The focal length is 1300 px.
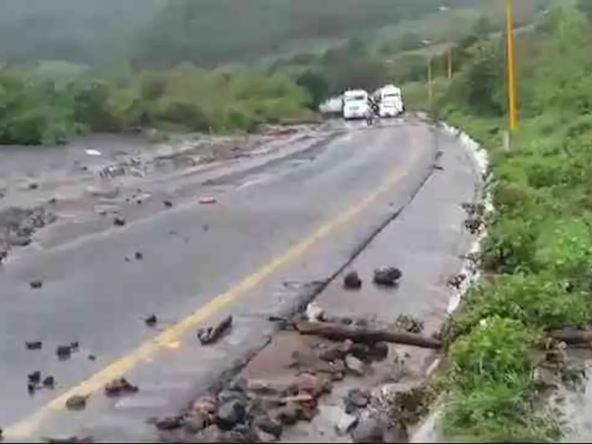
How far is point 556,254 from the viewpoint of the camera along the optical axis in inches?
499

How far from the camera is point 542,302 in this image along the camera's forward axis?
10.5 metres

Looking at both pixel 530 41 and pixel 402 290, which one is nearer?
pixel 402 290

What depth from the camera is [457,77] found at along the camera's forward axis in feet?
249

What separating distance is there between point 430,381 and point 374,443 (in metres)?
3.23

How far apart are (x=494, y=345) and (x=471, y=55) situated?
70.3m

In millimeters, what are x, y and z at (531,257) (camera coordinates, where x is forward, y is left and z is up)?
(13672, -2478, -368)

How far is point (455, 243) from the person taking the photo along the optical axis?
57.2ft

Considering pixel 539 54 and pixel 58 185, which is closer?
pixel 58 185

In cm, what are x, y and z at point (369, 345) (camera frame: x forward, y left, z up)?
(1032, -58, -98)

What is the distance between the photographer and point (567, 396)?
8.53 m

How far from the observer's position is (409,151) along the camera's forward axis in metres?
45.1

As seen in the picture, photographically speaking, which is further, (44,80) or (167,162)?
(44,80)

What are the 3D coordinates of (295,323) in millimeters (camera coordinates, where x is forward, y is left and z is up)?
(11329, 5, -882)

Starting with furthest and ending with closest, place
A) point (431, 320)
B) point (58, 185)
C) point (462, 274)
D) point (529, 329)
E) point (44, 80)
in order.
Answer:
point (44, 80) > point (58, 185) > point (462, 274) > point (431, 320) > point (529, 329)

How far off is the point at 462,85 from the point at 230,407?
66.4 m

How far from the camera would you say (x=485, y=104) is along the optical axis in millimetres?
69344

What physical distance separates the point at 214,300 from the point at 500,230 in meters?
3.83

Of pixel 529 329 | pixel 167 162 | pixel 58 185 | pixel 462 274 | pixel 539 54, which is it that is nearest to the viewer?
pixel 529 329

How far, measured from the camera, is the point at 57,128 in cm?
6289

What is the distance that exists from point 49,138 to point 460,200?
1589 inches

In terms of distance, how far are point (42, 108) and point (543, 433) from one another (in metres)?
56.8

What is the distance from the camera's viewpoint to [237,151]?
5315 cm
